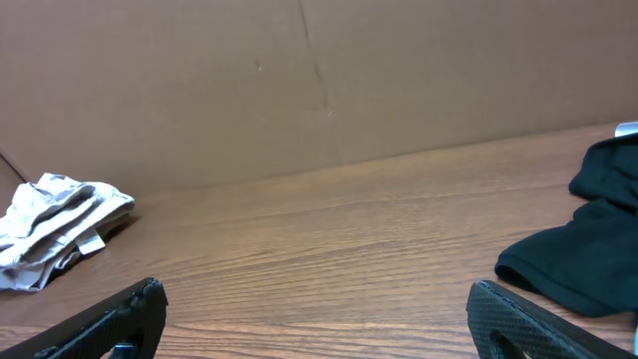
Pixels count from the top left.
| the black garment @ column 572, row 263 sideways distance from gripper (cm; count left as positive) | -23.2 |
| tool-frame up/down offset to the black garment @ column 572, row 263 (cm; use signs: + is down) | 12.1 |
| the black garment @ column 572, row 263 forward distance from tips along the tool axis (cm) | 16.3 |
